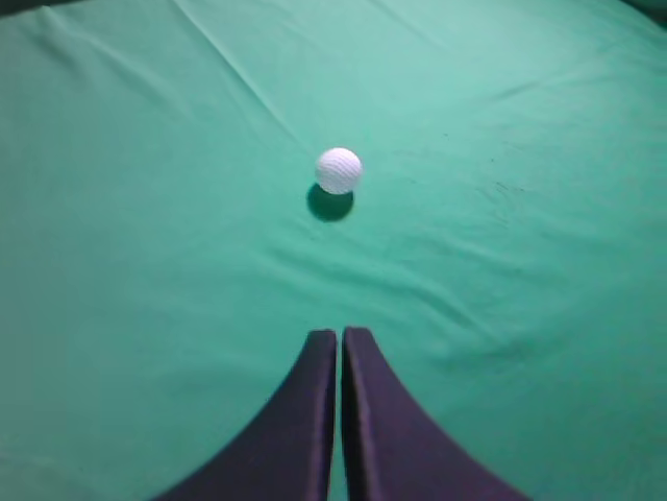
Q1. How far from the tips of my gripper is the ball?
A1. 12.1 inches

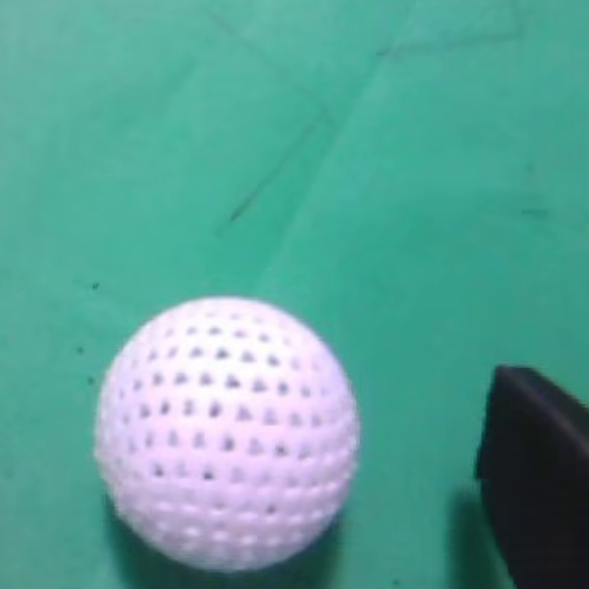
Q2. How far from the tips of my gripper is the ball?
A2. 0.5 inches

